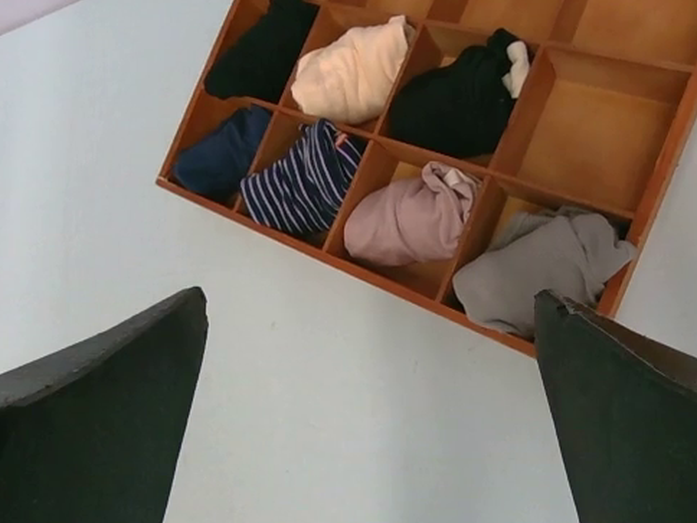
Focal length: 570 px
more remote of the point at x=144, y=343 and the point at x=291, y=108: point at x=291, y=108
the point at x=602, y=176 depth (metres): 0.336
nearer to lens (the point at x=487, y=304 / the point at x=388, y=466): point at x=487, y=304
range the point at x=388, y=466 to the point at x=291, y=108 (metres): 0.258
the point at x=602, y=176 distance from the point at x=648, y=110 (metres): 0.048
camera range to the point at x=648, y=110 (metres): 0.327
